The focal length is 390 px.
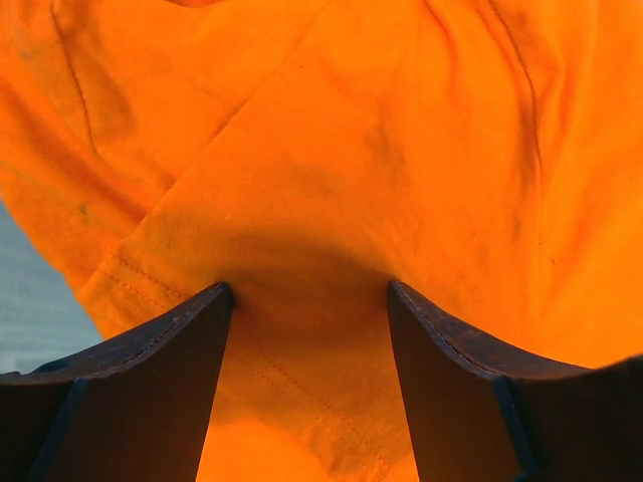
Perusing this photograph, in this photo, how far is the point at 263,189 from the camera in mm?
136

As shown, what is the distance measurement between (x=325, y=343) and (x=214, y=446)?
6.2 centimetres

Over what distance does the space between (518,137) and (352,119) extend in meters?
0.061

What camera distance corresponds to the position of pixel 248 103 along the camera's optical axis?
13.4cm

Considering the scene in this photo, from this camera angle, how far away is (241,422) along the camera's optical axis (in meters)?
0.154

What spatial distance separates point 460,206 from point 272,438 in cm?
11.6

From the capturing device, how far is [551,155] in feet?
0.471

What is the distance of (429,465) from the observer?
3.68 inches

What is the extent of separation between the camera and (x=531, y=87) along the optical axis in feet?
0.451

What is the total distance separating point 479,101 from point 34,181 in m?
0.157

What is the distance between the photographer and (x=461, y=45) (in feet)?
0.440

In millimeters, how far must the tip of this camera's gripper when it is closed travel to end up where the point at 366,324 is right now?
27

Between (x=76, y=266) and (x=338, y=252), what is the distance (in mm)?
96

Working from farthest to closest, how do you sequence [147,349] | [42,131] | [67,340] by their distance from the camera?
1. [67,340]
2. [42,131]
3. [147,349]

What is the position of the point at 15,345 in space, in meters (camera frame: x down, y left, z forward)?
(0.040, 0.123, 0.155)

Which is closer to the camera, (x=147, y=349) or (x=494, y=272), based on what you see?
(x=147, y=349)

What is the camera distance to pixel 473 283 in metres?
0.152

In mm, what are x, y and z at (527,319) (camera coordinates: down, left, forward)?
(30, -83, 158)

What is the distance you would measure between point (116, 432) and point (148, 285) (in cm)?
8.3

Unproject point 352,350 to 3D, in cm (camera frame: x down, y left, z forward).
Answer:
(4.1, -1.1, 15.5)

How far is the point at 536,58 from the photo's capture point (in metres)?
0.135

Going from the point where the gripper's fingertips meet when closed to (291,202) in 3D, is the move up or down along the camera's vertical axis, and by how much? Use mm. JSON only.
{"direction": "up", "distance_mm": 32}

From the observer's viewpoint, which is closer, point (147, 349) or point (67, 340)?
point (147, 349)

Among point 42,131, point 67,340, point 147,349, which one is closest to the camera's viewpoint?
point 147,349

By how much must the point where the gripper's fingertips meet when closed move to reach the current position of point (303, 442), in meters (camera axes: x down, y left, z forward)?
(0.062, 0.002, 0.007)

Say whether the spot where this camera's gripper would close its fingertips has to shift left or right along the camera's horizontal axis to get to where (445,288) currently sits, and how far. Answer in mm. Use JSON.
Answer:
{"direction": "right", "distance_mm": 52}
